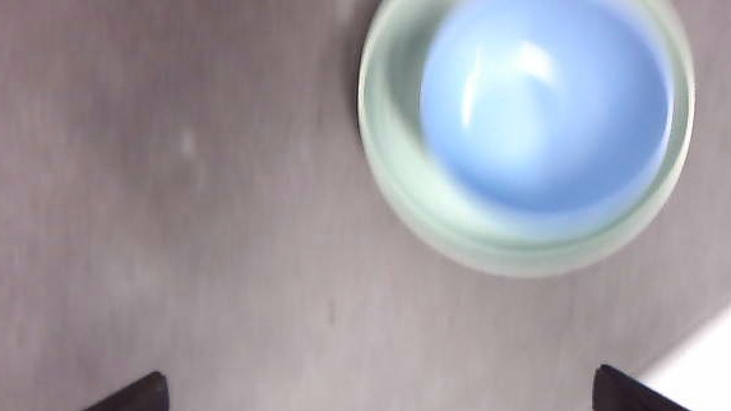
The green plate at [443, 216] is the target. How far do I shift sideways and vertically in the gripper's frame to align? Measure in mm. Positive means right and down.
(+35, +35)
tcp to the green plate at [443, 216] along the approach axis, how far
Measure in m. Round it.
0.23
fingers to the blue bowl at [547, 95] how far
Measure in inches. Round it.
11
